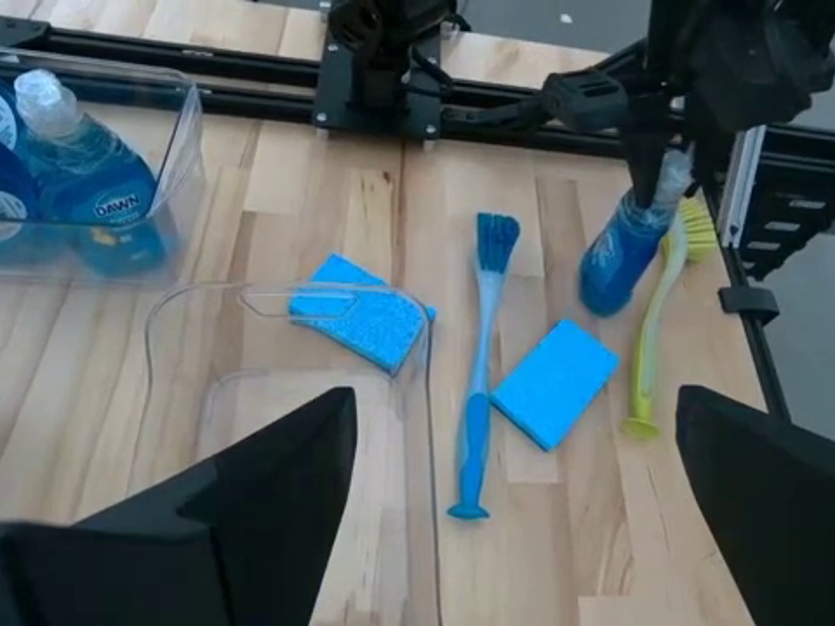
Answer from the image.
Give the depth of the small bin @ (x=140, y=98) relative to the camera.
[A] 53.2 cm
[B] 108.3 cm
[A]
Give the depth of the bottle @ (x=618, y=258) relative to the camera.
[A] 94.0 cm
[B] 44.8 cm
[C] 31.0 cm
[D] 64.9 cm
[B]
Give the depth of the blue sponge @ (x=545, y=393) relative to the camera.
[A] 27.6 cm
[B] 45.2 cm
[B]
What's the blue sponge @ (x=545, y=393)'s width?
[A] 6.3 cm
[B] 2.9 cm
[A]
